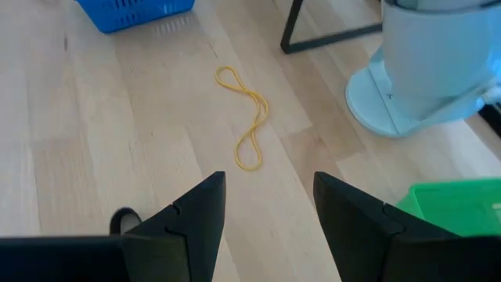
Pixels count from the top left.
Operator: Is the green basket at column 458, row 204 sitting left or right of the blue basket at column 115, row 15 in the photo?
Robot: Right.
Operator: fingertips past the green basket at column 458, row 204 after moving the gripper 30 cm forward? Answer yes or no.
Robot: Yes.
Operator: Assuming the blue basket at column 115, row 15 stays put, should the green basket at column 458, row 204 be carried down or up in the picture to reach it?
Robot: Up.
